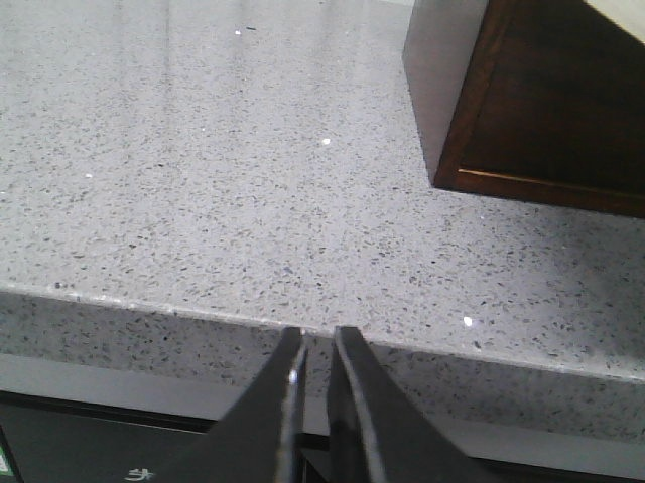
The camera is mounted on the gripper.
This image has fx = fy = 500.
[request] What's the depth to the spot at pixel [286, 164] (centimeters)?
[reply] 29.4 centimeters.
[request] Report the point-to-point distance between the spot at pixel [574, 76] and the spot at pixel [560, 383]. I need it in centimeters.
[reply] 14.4 centimeters.
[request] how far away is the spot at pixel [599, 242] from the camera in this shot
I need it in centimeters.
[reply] 26.3 centimeters.
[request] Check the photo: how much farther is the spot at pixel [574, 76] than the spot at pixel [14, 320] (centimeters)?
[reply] 3.9 centimeters.
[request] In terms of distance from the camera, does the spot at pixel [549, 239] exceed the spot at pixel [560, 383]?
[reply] Yes.
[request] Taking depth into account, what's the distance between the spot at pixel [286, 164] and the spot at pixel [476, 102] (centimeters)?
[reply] 11.1 centimeters.
